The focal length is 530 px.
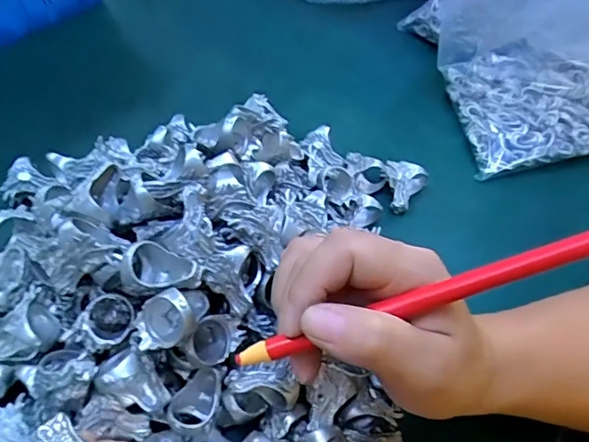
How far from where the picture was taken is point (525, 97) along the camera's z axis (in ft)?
1.364

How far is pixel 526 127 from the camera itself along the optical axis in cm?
40.7

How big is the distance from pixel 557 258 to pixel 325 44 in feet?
1.167

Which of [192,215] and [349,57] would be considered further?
[349,57]

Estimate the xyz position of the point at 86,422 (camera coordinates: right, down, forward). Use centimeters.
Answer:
(-9.9, 9.6, 25.4)

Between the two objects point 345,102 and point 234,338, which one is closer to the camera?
point 234,338

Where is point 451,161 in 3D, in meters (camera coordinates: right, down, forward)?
(0.126, -0.047, 0.419)

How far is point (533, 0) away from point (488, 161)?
5.39 inches

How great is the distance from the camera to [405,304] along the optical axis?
0.680 ft

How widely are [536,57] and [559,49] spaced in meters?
0.022

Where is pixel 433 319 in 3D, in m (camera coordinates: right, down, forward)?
(0.055, 0.039, 0.209)

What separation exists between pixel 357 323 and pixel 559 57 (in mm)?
336

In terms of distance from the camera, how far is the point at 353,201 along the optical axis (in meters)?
0.361

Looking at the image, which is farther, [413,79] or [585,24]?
[413,79]

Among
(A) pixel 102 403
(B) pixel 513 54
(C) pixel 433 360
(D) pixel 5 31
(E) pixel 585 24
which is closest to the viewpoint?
(C) pixel 433 360

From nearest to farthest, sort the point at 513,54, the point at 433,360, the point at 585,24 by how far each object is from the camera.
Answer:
1. the point at 433,360
2. the point at 585,24
3. the point at 513,54

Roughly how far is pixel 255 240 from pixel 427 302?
10.9 centimetres

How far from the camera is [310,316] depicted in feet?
0.660

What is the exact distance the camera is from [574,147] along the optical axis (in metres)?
0.403

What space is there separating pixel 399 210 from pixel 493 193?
0.078 m

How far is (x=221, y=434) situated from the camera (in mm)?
289

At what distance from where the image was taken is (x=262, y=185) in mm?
335

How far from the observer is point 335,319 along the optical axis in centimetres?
19.8
